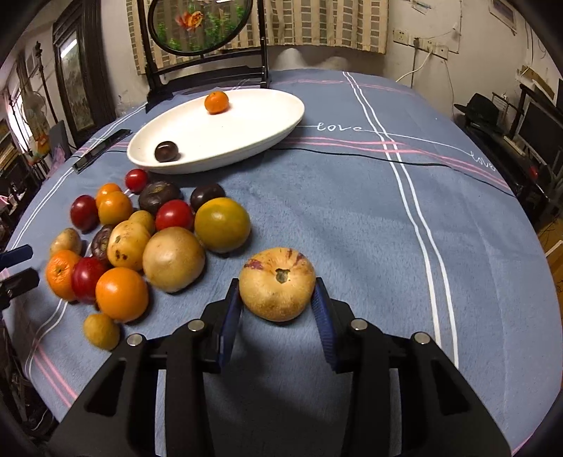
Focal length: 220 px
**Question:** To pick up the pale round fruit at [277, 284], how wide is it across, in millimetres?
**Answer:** 38 mm

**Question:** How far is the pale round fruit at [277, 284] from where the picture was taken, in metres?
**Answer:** 0.101 m

